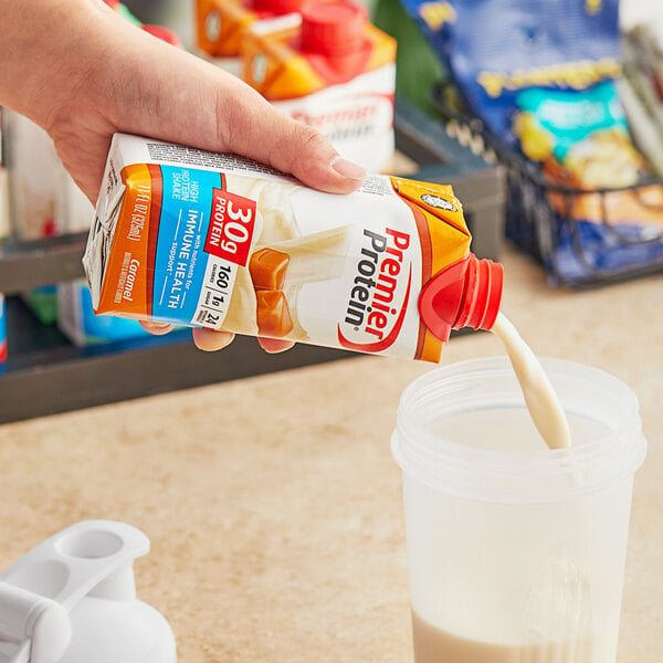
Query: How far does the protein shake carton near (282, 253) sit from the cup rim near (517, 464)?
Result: 121 millimetres
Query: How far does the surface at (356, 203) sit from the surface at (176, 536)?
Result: 242 millimetres
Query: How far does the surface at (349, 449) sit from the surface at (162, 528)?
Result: 118 millimetres
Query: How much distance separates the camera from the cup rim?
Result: Somewhere near 724 millimetres.
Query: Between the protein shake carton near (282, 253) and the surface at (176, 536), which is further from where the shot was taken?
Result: The surface at (176, 536), I'd say.
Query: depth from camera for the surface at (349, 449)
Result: Its depth is about 979 millimetres.
